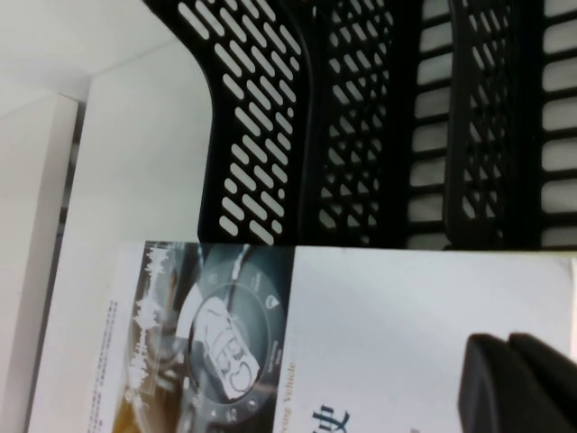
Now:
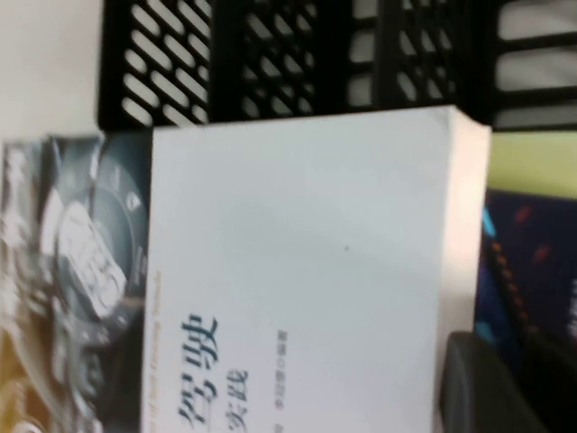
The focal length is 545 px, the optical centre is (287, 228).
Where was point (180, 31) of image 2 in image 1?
[265, 161]
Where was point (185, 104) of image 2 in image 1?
[265, 218]
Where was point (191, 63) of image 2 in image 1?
[272, 186]
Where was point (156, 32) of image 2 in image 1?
[247, 163]
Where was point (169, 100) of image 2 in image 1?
[253, 216]
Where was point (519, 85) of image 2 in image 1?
[563, 207]
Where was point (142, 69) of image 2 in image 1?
[236, 193]
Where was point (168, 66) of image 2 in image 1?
[254, 189]
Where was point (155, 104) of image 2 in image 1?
[244, 220]
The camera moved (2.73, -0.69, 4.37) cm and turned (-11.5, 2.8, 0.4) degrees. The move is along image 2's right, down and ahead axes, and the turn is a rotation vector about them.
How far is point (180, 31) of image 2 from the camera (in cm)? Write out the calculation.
Same point in image 1: (265, 161)
Lens distortion: small
Without the rotation = (265, 161) rotated by (11.5, -2.8, -0.4) degrees = (236, 45)
Shift in x = 236 - 180 = 56 px
Pixels from centre = 236 - 287 = -51 px
Depth = (focal length * move right - pixels from centre * move ahead) / shift = (545 * 2.73 - (-51) * 4.37) / 56 = (1487.85 - (-222.87)) / 56 = 1710.72 / 56 = 30.5 cm
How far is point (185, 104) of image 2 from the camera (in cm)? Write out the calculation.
Same point in image 1: (265, 218)
Lens distortion: small
Without the rotation = (265, 218) rotated by (11.5, -2.8, -0.4) degrees = (237, 107)
Shift in x = 237 - 185 = 52 px
Pixels from centre = 237 - 287 = -50 px
Depth = (focal length * move right - pixels from centre * move ahead) / shift = (545 * 2.73 - (-50) * 4.37) / 52 = (1487.85 - (-218.5)) / 52 = 1706.35 / 52 = 32.8 cm
